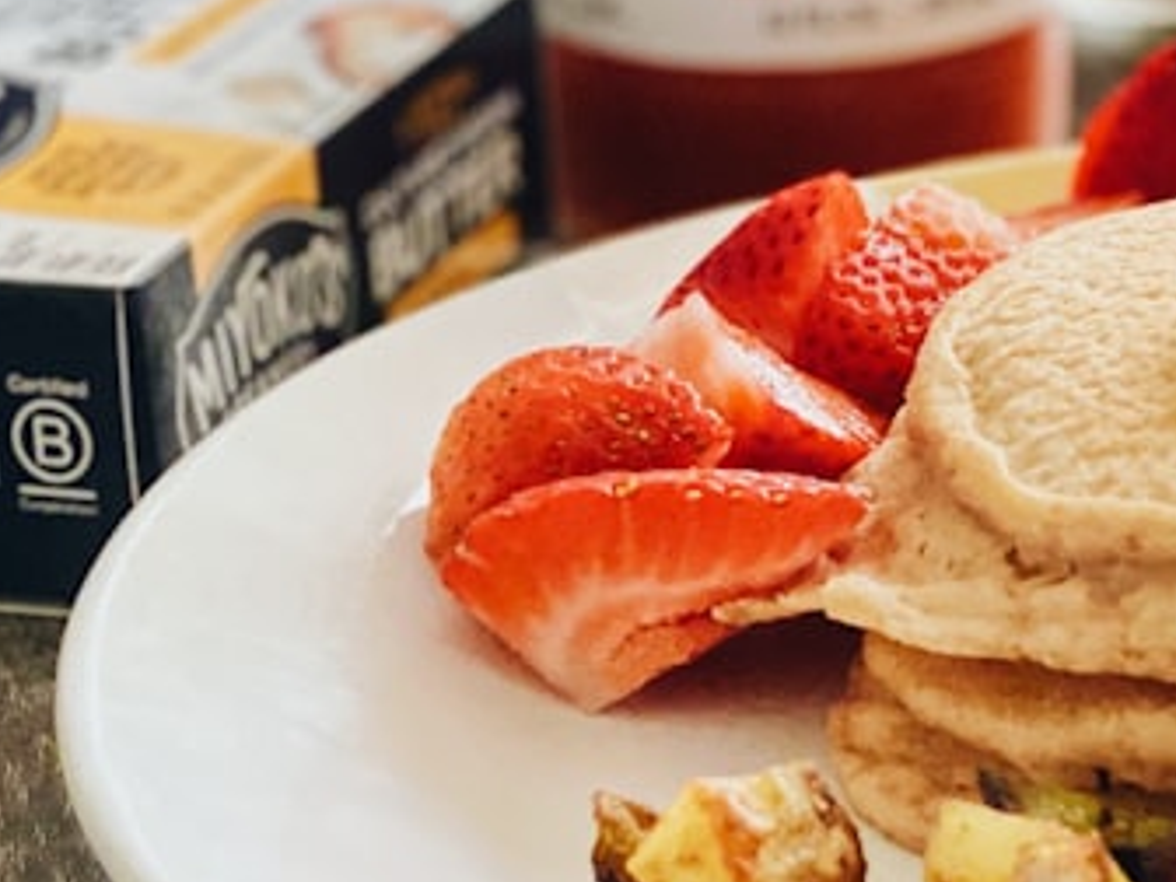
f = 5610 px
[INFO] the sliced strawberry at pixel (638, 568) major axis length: 1.5 inches
